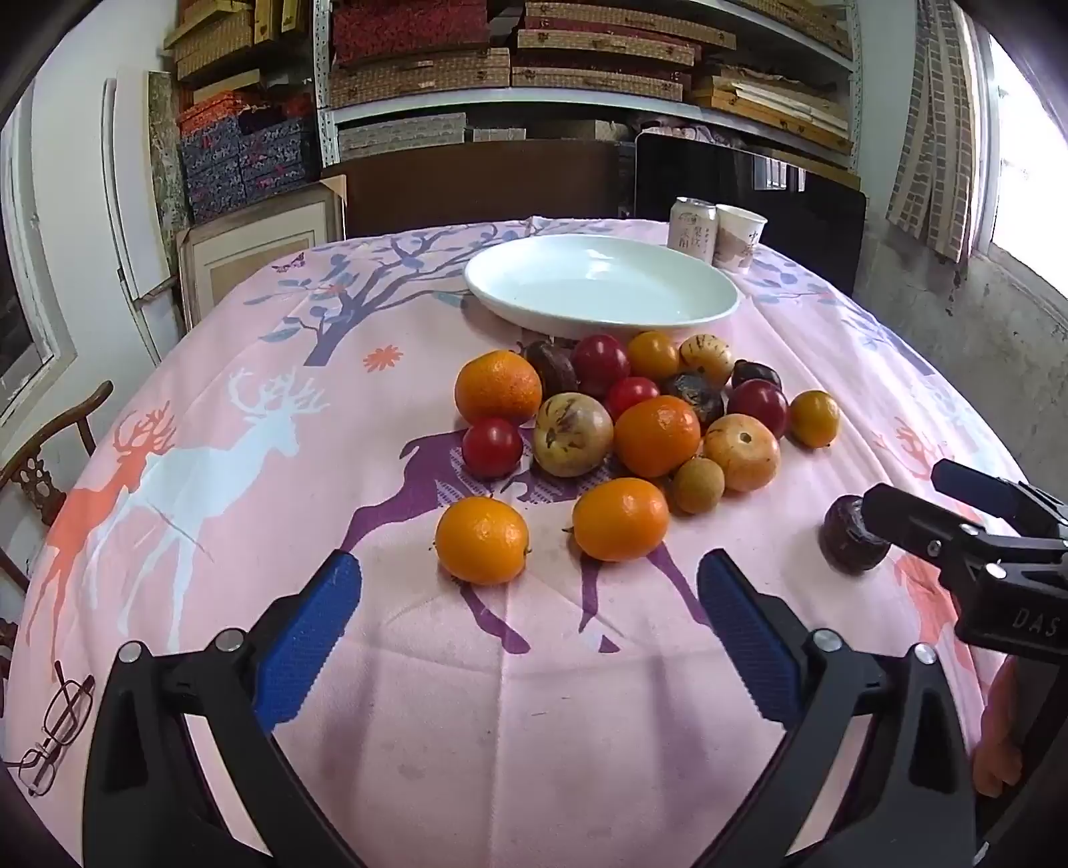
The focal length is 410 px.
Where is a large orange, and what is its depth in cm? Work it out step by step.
Pixel: (658, 435)
Endpoints: (640, 403), (673, 469)
Size in pixels = sqrt((673 - 640)^2 + (469 - 403)^2) = 74 px
Physical size ≈ 3.6 cm
Distance = focal length * physical size / size in pixels = 410 * 3.6 / 74 = 19.9 cm
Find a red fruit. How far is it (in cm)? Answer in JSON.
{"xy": [758, 399], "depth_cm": 21.2}
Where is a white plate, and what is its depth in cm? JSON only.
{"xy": [554, 284], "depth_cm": 39.6}
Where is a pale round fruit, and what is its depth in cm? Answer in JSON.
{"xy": [739, 444], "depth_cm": 19.0}
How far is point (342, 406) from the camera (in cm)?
25.6
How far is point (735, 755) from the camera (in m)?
0.10
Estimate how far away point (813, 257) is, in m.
1.11
